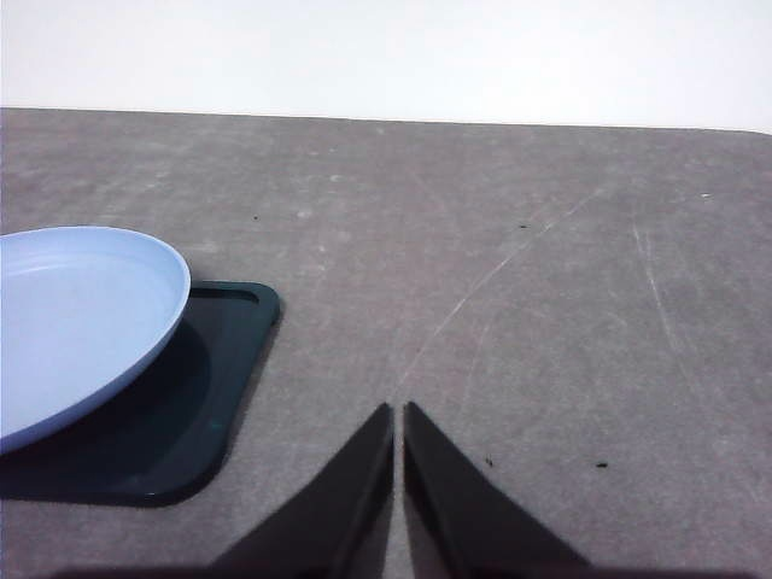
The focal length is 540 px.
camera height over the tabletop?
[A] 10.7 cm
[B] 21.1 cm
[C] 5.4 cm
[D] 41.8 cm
[B]
